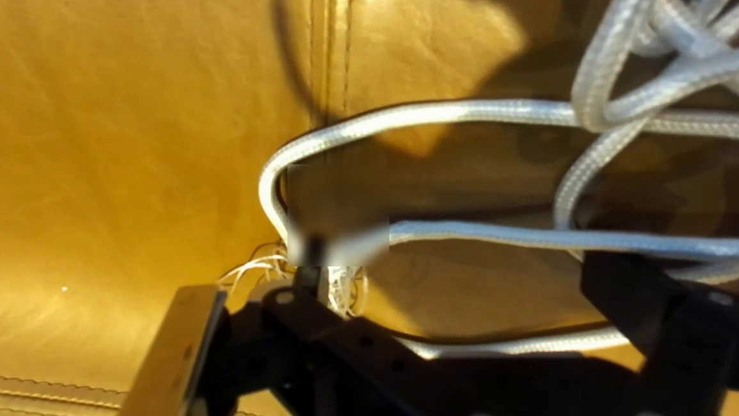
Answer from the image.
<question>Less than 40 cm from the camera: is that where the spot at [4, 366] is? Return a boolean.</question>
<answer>true</answer>
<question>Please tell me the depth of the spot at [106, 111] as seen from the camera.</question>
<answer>Estimated at 16.7 cm.</answer>
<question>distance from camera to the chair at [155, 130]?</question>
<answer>Estimated at 16.8 cm.</answer>
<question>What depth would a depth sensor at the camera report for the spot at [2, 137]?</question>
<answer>Somewhere near 17.9 cm.</answer>
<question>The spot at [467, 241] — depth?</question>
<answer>17.3 cm, roughly.</answer>
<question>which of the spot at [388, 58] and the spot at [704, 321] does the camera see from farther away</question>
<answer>The spot at [388, 58] lies farther out.</answer>
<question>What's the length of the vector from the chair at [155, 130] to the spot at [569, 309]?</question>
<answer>It comes to 16.9 cm.</answer>
